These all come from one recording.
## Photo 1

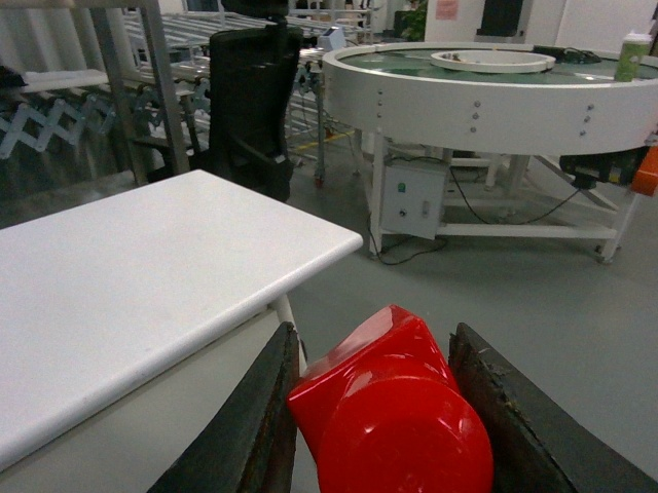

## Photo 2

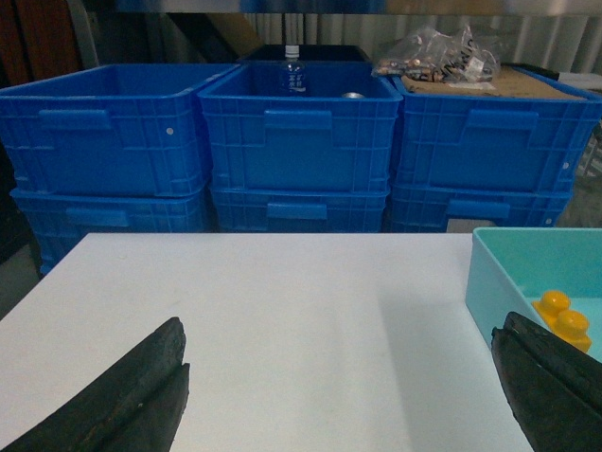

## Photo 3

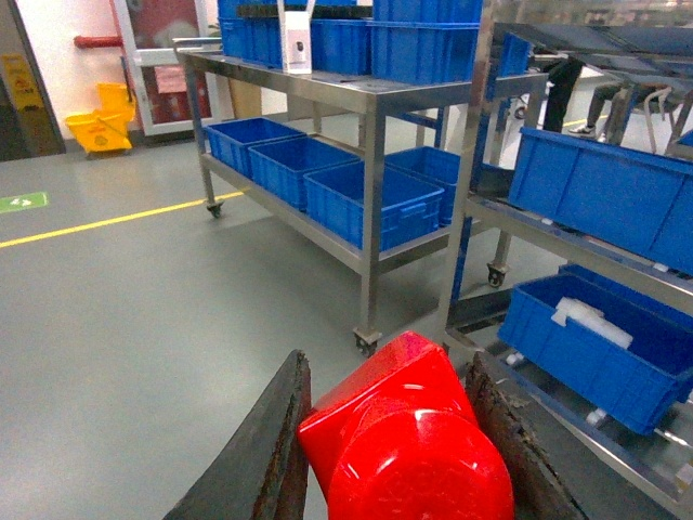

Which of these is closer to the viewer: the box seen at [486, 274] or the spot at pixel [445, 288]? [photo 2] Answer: box seen at [486, 274]
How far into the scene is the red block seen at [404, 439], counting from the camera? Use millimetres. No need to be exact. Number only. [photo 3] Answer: 68
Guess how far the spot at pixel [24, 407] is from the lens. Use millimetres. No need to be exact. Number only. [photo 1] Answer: 401
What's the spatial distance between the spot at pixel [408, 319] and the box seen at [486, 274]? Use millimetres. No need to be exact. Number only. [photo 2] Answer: 105
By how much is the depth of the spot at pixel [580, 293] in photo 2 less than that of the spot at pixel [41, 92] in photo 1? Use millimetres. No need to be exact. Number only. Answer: 1132
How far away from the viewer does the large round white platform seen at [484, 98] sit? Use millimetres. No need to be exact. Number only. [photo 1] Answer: 1443
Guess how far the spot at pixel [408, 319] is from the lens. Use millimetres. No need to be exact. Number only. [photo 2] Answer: 454
